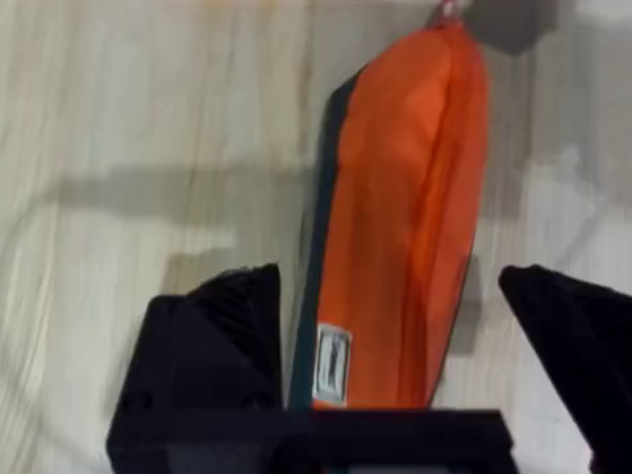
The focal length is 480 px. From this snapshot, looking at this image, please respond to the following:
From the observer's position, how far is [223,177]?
10.75 inches

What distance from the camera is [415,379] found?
0.198 metres

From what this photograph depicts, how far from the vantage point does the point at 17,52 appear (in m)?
0.258

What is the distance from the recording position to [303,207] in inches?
10.99

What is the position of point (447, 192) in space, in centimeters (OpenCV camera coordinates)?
(5.6, -1.9, 21.0)

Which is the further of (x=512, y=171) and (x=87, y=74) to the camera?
(x=512, y=171)

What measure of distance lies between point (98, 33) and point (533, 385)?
328 millimetres

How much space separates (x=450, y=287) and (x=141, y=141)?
183 mm

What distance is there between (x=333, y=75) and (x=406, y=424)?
0.758 feet

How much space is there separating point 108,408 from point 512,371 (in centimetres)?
23.7

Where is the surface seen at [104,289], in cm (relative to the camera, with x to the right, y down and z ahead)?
(-11.9, 2.9, 26.2)

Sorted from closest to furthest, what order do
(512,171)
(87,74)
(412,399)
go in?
(412,399)
(87,74)
(512,171)

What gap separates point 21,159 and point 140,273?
0.297 ft

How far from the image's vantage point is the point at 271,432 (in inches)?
3.83

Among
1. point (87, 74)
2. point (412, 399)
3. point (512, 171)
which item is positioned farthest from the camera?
point (512, 171)

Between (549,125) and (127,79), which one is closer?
(127,79)

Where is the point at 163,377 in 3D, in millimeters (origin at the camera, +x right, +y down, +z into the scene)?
(-36, 33, 112)

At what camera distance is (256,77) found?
277mm

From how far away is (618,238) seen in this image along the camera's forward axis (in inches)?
12.10

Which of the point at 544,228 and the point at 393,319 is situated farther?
the point at 544,228

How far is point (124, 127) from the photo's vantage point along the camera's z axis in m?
0.266

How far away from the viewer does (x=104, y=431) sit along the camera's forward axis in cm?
26.0

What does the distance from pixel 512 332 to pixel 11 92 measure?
0.321 m
